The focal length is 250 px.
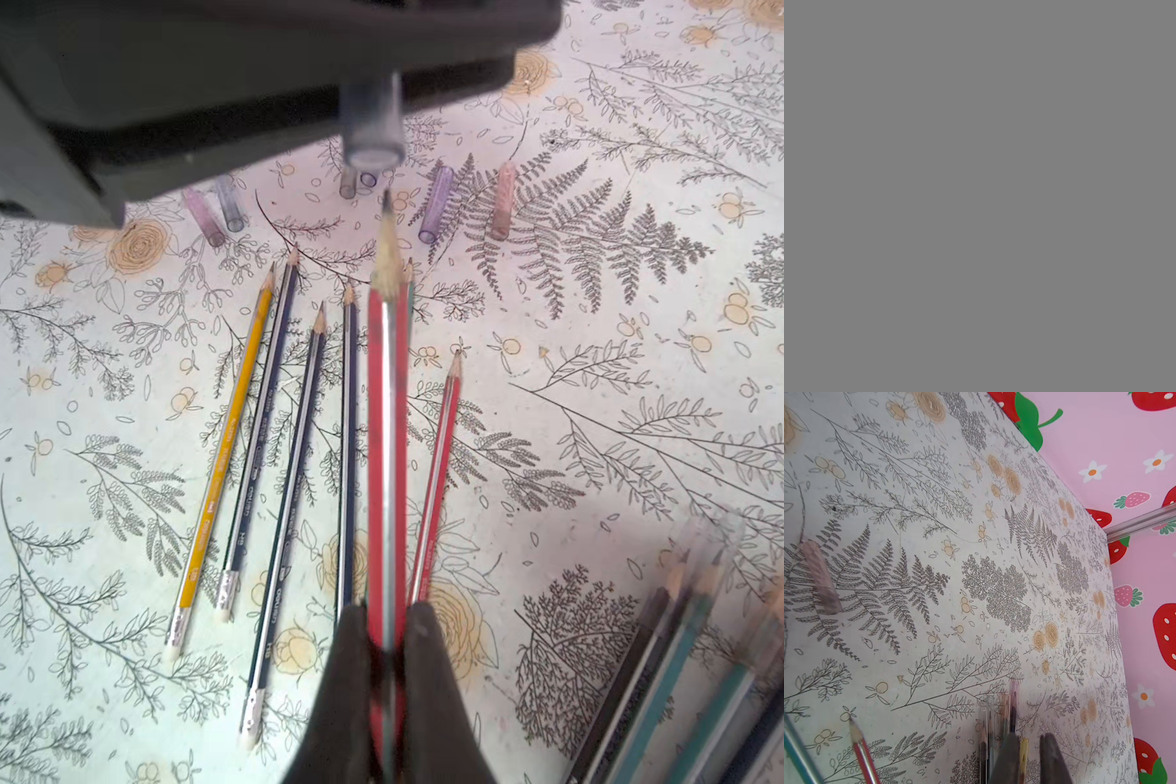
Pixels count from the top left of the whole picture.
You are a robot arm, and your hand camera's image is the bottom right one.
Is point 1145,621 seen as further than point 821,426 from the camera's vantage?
Yes

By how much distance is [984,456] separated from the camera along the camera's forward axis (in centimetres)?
35.4

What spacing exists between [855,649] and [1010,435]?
376mm

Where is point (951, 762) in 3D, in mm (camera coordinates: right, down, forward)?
(-23, 144, 222)

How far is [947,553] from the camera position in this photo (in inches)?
10.81

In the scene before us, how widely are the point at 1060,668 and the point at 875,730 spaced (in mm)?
276

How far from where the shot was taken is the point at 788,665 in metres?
0.174

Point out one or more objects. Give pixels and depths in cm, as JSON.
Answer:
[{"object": "pink cover", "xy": [820, 576], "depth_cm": 19.5}]

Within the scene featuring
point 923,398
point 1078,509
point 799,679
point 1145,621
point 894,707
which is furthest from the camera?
point 1145,621

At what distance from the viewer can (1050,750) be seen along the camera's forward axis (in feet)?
0.250

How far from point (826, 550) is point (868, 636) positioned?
2.49 inches

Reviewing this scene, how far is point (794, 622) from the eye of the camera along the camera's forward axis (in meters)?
0.181

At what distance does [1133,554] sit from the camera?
693 millimetres

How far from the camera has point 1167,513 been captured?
62.3 cm

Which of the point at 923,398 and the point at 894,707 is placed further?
the point at 923,398

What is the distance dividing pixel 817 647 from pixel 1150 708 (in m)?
0.724

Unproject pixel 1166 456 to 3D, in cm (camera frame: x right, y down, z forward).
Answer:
(40.8, -27.3, 48.8)

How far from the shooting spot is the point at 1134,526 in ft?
2.255
